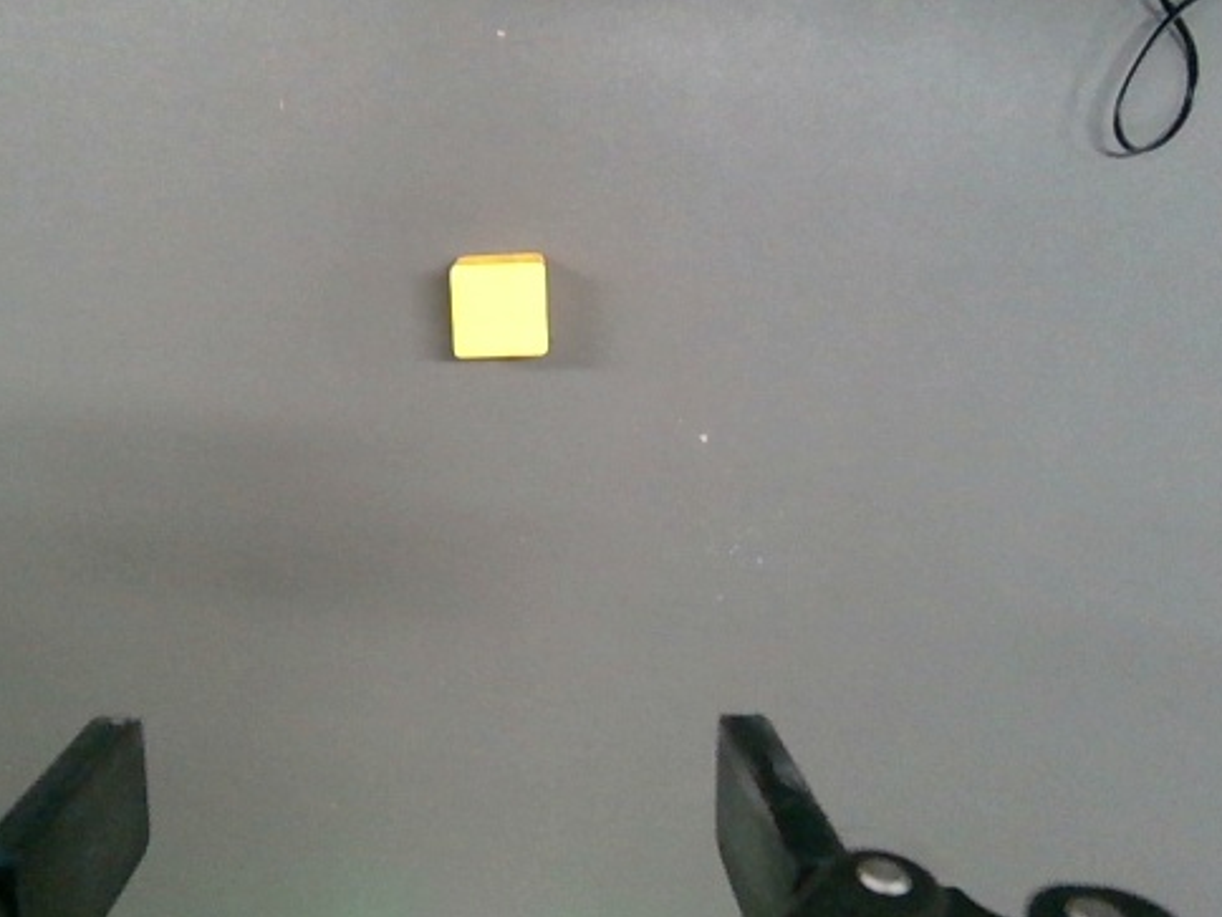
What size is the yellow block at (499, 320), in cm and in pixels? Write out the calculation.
Actual size ≈ 5.4 cm
Opposite edges: (497, 256), (501, 357)
Size in the image = √((501 - 497)² + (357 - 256)²) = 101 px
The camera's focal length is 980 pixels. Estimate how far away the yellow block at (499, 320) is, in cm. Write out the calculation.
Distance = focal length × actual size / size in the image = 980 × 5.4 / 101 = 52.4 cm
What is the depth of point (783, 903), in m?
0.116
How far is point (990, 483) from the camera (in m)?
0.578
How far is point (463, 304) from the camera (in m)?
0.521
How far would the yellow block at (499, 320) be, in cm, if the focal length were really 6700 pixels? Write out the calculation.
Distance = focal length × actual size / size in the image = 6700 × 5.4 / 101 = 358.2 cm
